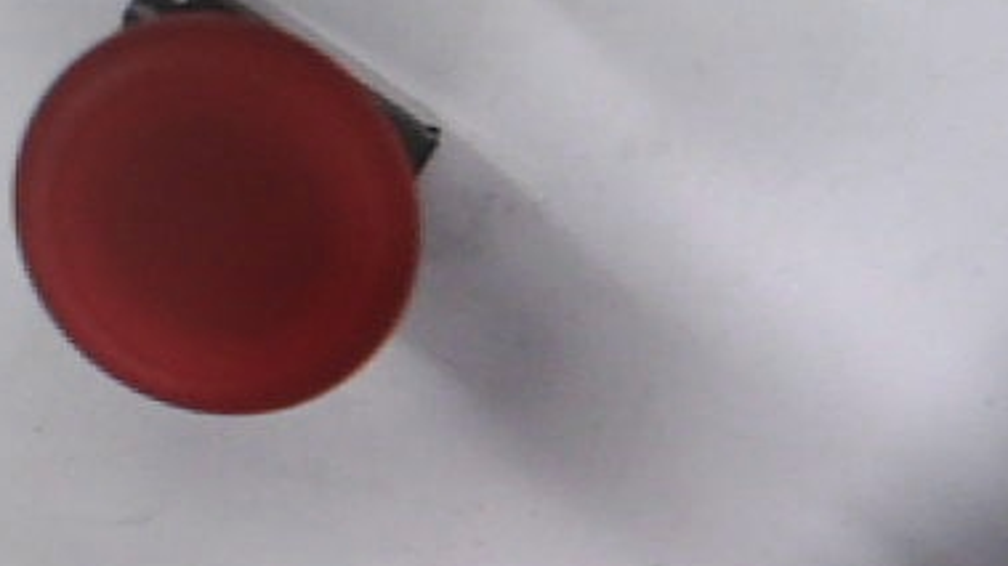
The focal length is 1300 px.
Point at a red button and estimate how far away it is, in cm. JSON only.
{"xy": [216, 208], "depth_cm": 12.4}
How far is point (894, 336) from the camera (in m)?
0.214
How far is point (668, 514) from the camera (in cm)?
22.2
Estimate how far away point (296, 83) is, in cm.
12.2
